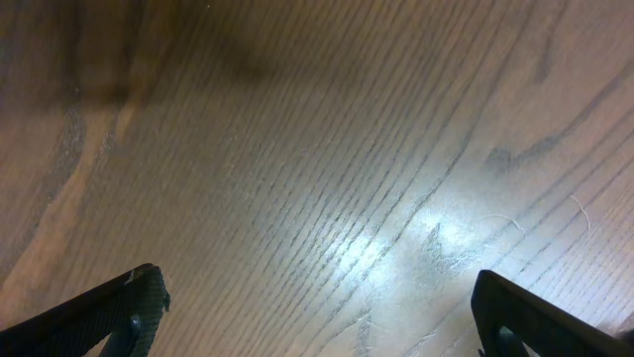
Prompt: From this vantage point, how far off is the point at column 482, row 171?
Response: approximately 19.3 cm

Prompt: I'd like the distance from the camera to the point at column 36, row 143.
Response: approximately 16.0 cm

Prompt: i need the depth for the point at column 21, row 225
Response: approximately 17.1 cm

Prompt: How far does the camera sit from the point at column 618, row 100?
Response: approximately 19.0 cm

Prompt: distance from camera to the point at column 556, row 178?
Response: approximately 20.0 cm

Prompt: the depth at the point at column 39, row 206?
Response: approximately 16.9 cm

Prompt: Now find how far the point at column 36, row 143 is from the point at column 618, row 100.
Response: approximately 32.4 cm

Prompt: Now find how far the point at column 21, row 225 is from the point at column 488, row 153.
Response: approximately 26.5 cm

